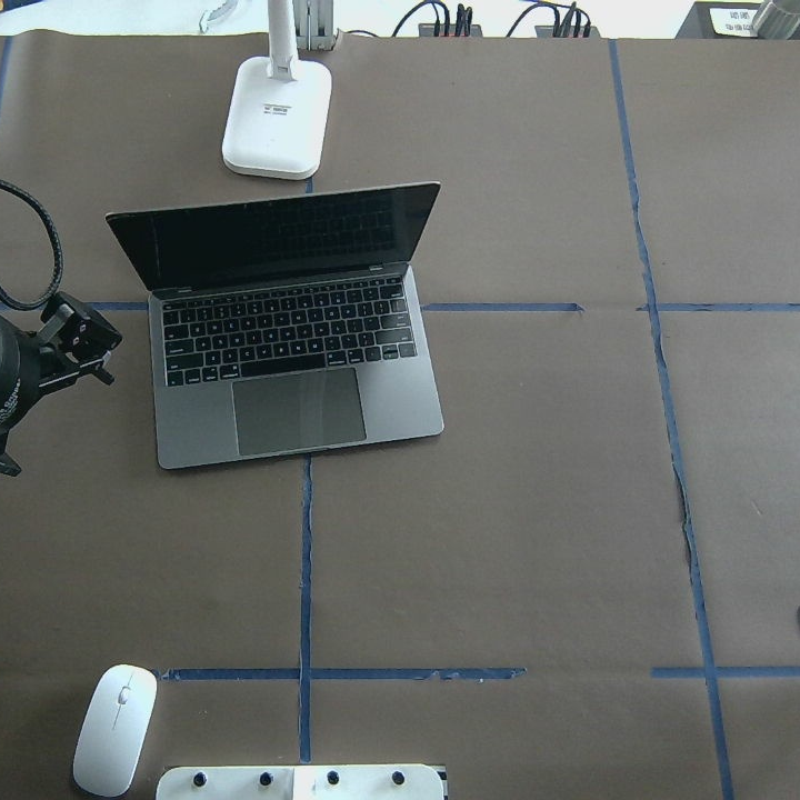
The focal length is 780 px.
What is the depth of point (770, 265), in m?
0.93
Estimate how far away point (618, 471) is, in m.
0.83
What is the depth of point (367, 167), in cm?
97.2
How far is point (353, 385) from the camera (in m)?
0.85
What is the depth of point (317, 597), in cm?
78.4
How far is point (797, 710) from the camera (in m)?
0.75
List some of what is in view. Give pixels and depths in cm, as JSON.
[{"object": "grey laptop", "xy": [219, 280], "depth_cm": 89.5}, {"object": "white desk lamp", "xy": [276, 122], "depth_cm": 96.6}, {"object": "metal cup", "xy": [779, 19], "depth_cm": 107.5}]
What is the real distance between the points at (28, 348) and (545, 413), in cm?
58.2
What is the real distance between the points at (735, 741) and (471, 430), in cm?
38.7
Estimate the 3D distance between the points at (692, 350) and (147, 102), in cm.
73.3
